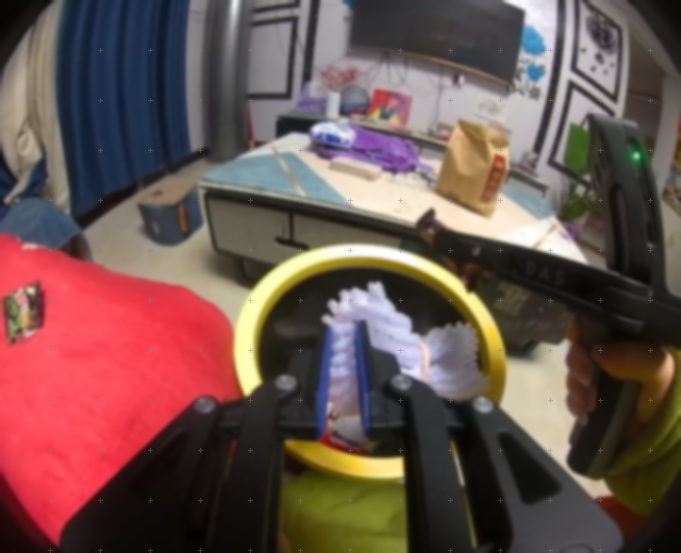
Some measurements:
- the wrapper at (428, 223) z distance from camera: 190 millimetres.
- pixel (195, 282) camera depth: 935 millimetres.
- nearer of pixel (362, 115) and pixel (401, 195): Pixel (401, 195).
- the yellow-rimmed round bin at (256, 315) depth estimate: 242 millimetres.
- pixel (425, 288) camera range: 325 millimetres.
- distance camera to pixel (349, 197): 646 millimetres.
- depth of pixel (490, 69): 1199 millimetres.
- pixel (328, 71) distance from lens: 1522 millimetres.
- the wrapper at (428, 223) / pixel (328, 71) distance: 1964 millimetres.
